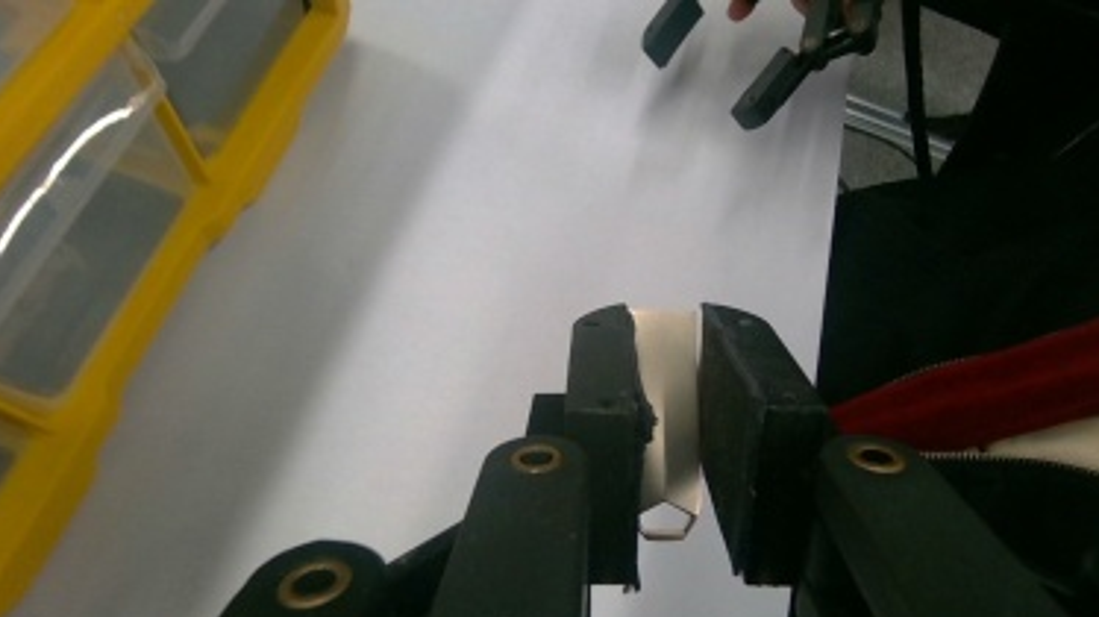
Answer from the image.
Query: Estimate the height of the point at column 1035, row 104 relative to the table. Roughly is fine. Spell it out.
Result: Two centimetres.
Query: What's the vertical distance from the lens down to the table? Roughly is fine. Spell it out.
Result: Twenty-nine centimetres.
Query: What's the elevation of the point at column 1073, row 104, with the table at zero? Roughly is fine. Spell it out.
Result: Three centimetres.
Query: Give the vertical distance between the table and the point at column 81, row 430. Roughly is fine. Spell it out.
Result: Two centimetres.
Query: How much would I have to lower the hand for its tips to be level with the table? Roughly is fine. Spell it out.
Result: Nineteen centimetres.
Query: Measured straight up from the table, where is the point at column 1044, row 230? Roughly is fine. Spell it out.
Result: Two centimetres.
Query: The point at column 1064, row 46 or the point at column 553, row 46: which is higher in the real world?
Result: The point at column 1064, row 46.
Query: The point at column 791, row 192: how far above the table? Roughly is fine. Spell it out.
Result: Zero centimetres.
